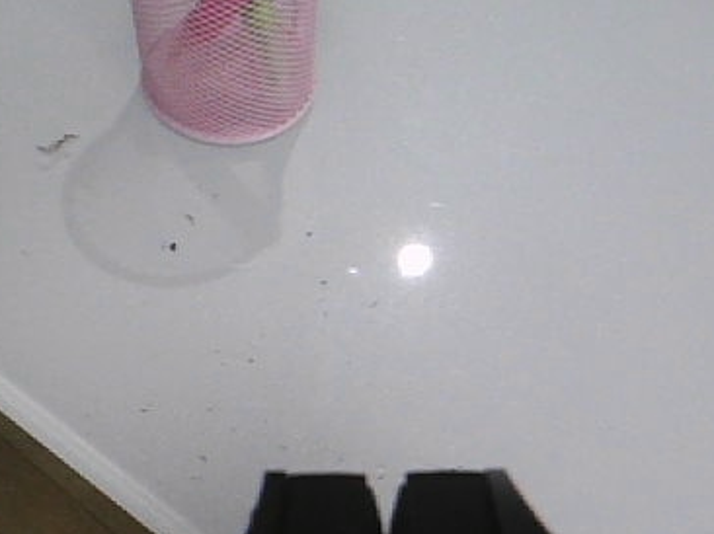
- What is the depth value of point column 617, row 529? Roughly is fine. Spell it out.
- three hundred fifty-eight millimetres
- is point column 385, row 347 closer than 700 millimetres to the camera
Return a boolean.
- true
- Range to point column 691, row 76? Roughly is fine. Spell it out.
- four hundred eighty-eight millimetres
- How far away does point column 71, row 55 sit from the point where this was shot? Roughly is fine. Spell it out.
- four hundred sixty millimetres
- Distance from camera to point column 110, row 252: does it exceed 300 millimetres? Return a boolean.
- true
- Would you say point column 315, row 488 or point column 274, row 287 is farther from the camera?
- point column 274, row 287
